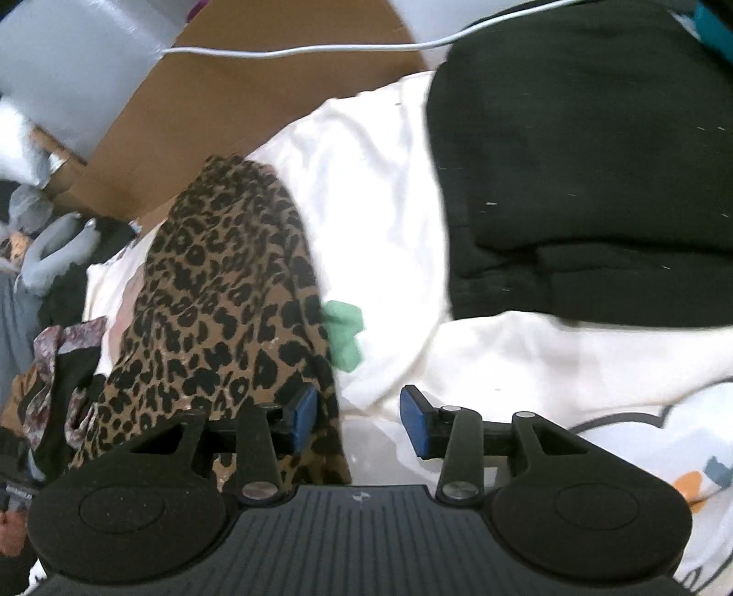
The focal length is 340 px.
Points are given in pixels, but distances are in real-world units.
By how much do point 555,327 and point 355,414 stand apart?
0.346ft

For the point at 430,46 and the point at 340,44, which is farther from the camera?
the point at 340,44

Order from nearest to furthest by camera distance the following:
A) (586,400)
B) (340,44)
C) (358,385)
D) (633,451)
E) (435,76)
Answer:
(633,451), (586,400), (358,385), (435,76), (340,44)

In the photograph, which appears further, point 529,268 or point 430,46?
point 430,46

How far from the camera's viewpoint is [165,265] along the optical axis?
1.061ft

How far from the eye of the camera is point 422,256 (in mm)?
182

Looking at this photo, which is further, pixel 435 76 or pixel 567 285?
pixel 435 76

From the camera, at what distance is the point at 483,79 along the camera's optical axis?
0.177m

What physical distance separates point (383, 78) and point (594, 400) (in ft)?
1.200

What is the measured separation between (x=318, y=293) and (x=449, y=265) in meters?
0.083

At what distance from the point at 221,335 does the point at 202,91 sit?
375 millimetres

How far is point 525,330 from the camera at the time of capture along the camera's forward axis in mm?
140

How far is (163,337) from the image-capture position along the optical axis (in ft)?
0.886

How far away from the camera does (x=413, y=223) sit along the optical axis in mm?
193

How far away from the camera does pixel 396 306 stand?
7.12 inches

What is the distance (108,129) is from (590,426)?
0.801 meters

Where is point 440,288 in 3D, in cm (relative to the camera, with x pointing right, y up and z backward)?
(3.7, 1.2, -16.8)

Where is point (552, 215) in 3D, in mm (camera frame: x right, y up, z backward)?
(79, 41, -125)

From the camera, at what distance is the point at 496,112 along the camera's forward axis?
0.162 metres

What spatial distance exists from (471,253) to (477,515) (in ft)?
0.429

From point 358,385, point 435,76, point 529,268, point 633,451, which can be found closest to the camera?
point 633,451

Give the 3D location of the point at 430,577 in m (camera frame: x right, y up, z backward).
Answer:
(0.009, -0.039, -0.038)

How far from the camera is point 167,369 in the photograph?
251 millimetres
